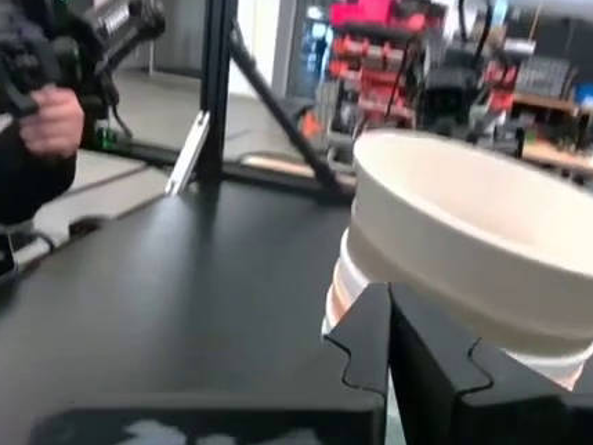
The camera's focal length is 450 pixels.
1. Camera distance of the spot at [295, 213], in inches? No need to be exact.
26
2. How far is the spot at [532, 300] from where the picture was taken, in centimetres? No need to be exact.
16
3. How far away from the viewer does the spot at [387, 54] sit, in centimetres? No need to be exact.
196
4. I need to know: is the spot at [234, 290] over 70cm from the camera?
no
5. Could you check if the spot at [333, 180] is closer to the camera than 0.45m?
no
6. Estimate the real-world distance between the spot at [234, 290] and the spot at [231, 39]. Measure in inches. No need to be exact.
17
